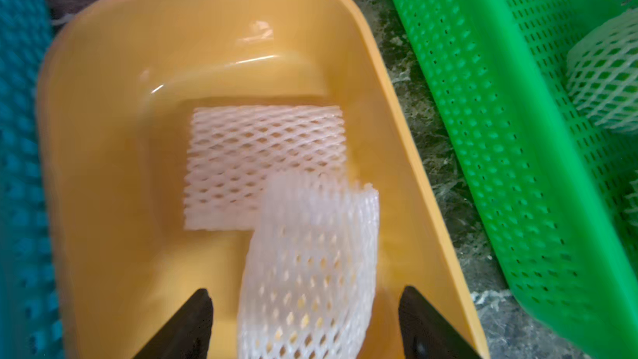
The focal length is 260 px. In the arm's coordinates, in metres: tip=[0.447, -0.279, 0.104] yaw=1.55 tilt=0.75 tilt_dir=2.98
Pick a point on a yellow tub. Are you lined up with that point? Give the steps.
Yellow tub: at (249, 36)
Going straight down, the gripper lands at: (297, 287)
Offset right in the image ~ -0.029 m
Offset up in the image ~ 0.139 m
Image right, in the arm's axes = (cos(yaw), sin(yaw)) = (cos(1.55), sin(1.55)) = (0.021, 1.000)
Image up, in the arm's axes = (-sin(yaw), cos(yaw)) = (-1.000, 0.021)
Move = offset right * image right + offset up * image up = -0.029 * (0.021, 1.000) + 0.139 * (-1.000, 0.021) = (-0.140, -0.026) m
New position = tip + move = (0.447, -0.279) + (-0.140, -0.026) = (0.307, -0.305) m
Length of the move = sqrt((-0.140)**2 + (-0.026)**2) = 0.142 m
Lined up (within 0.02 m)? 0.142 >= 0.02, so no
